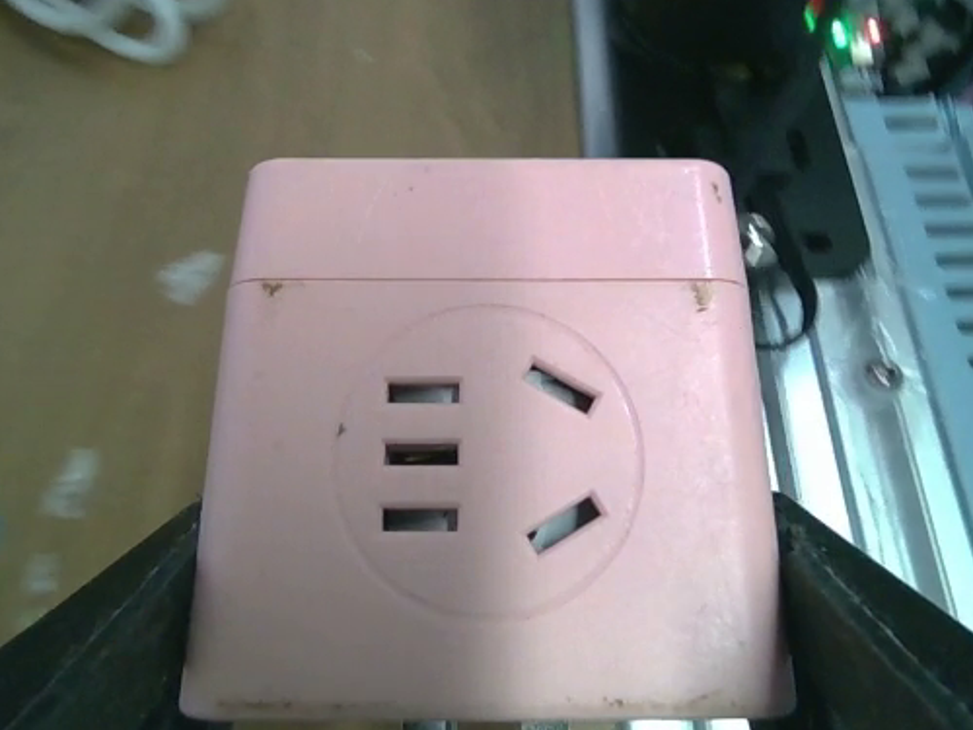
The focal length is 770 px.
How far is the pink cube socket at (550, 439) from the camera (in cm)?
8.0
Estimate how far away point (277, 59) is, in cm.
27.6
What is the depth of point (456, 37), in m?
0.280
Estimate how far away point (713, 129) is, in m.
0.237
